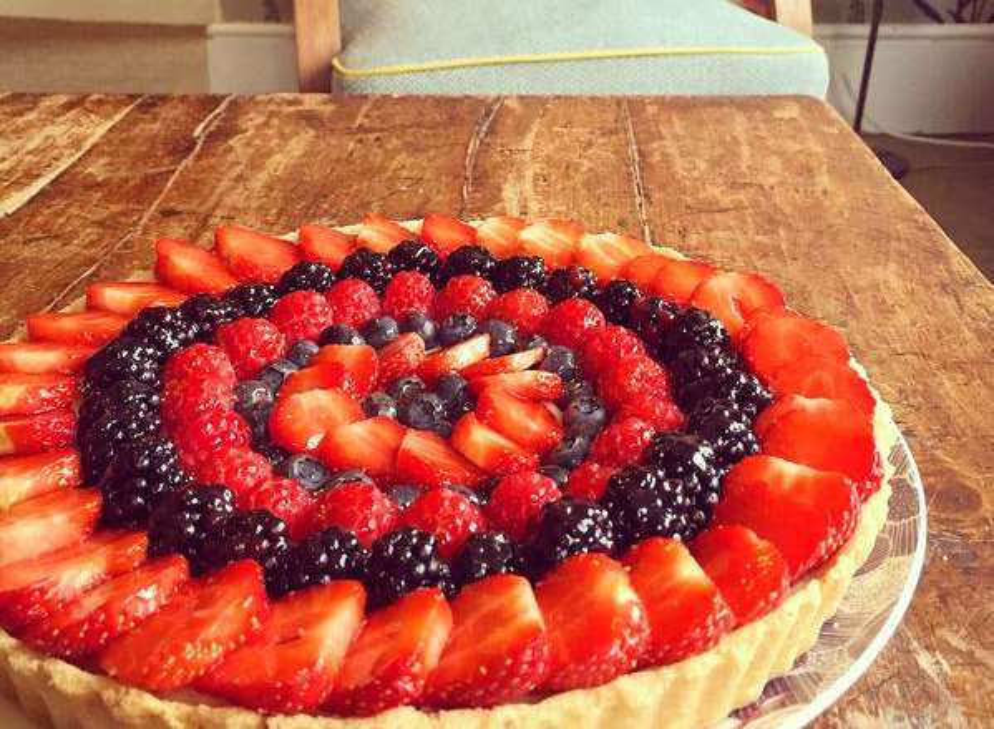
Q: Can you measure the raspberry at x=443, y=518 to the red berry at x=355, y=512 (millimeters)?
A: It comes to 20 mm.
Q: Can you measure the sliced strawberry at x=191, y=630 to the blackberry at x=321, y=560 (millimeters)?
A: It comes to 33 mm.
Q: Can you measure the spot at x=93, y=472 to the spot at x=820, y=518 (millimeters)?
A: It comes to 174 mm.
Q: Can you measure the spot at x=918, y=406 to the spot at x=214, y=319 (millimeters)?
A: It comes to 206 mm.
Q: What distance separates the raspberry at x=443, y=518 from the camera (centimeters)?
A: I'd estimate 44.6 cm.
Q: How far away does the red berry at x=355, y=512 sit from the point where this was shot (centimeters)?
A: About 44.8 cm.
